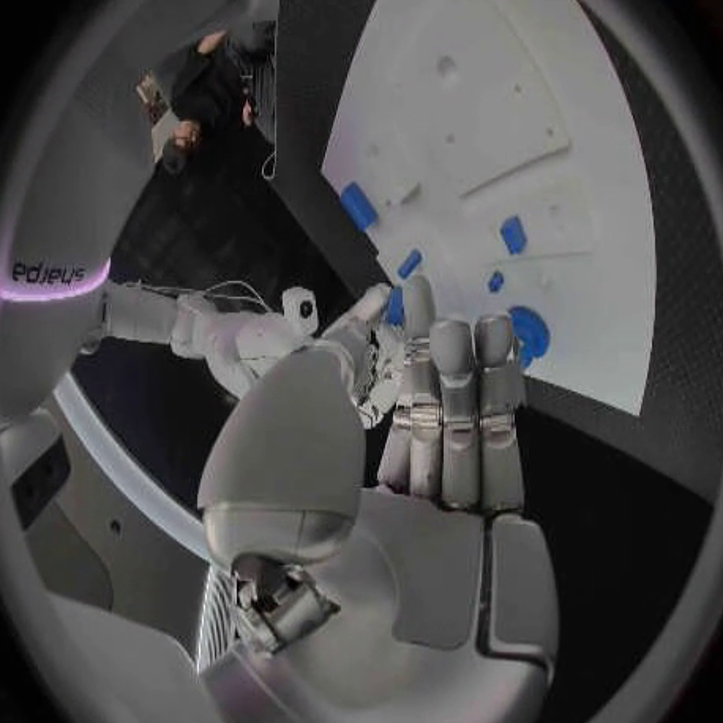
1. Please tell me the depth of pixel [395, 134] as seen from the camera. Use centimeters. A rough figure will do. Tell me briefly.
Looking through the camera, pixel [395, 134] is about 17cm away.
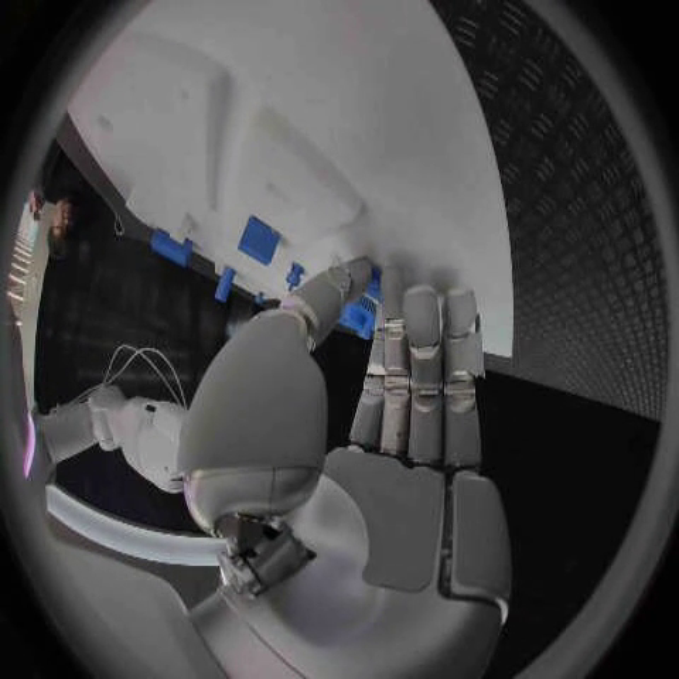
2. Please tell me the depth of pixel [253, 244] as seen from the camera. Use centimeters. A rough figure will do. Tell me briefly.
Looking through the camera, pixel [253, 244] is about 10cm away.
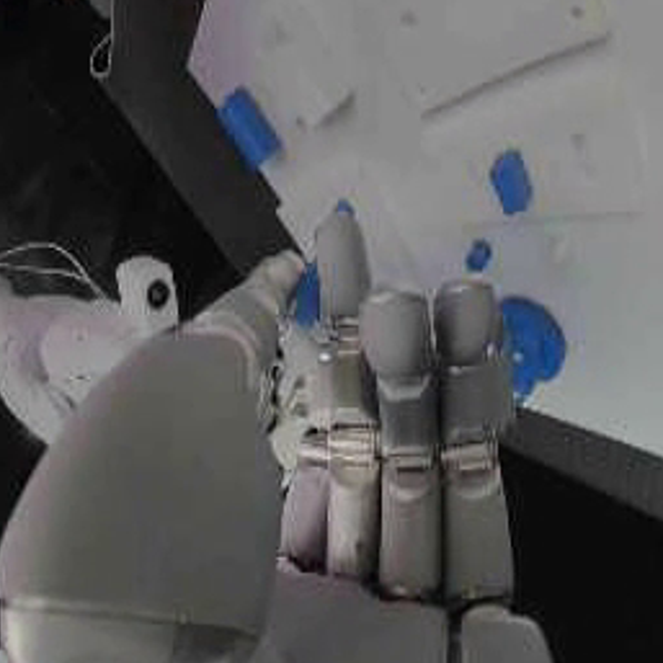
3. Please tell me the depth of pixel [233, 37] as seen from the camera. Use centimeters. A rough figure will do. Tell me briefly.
Looking through the camera, pixel [233, 37] is about 25cm away.
